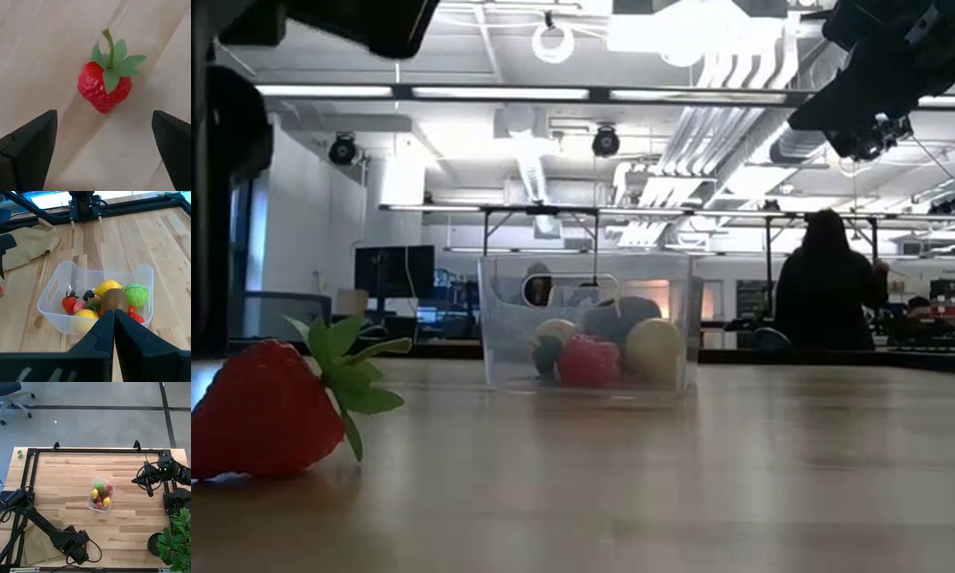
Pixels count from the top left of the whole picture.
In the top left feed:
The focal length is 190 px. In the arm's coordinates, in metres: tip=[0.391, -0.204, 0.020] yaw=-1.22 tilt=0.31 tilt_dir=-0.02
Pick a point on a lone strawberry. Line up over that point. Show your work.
Lone strawberry: at (105, 85)
Where the gripper would land: (103, 113)
Gap right in the image: about -0.004 m
Gap up in the image: about 0.021 m
Image right, in the arm's axes = (cos(yaw), sin(yaw)) = (cos(-1.22), sin(-1.22)) = (0.344, -0.939)
Image up, in the arm's axes = (-sin(yaw), cos(yaw)) = (0.939, 0.344)
Move = gap right * image right + gap up * image up = -0.004 * (0.344, -0.939) + 0.021 * (0.939, 0.344) = (0.018, 0.011) m
Goal = tip + move = (0.391, -0.204) + (0.018, 0.011) = (0.409, -0.193) m
Distance to move = sqrt(0.018^2 + 0.011^2) = 0.021 m
Lined up before moving (within 0.02 m)? 0.021 >= 0.02, so no
